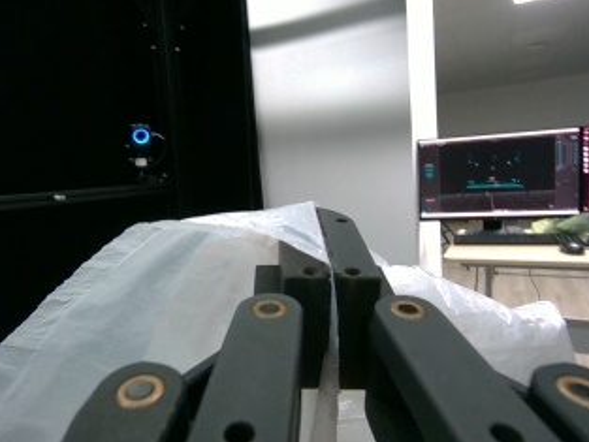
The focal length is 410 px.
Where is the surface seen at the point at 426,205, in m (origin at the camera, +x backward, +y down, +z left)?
(-1.807, -0.066, -0.573)

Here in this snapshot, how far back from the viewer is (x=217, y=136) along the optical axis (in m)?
1.715

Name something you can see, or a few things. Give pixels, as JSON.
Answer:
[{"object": "bag", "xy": [164, 305]}]

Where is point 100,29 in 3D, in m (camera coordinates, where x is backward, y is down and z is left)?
(-1.348, -0.650, 0.656)

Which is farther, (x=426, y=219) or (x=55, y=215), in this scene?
(x=426, y=219)

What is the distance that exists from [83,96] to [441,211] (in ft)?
4.774

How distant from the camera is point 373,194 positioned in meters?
1.831

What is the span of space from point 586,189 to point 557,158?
0.512 ft

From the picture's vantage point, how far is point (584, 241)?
1.466 metres

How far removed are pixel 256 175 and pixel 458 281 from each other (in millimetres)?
2330

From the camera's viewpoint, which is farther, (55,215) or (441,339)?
(55,215)

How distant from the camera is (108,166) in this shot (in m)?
1.394

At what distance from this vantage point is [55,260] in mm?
1236

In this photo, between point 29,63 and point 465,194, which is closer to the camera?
point 29,63

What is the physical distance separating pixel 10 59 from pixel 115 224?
58.5cm

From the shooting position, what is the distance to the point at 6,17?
42.58 inches

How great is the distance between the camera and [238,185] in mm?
1728

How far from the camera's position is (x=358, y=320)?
80mm
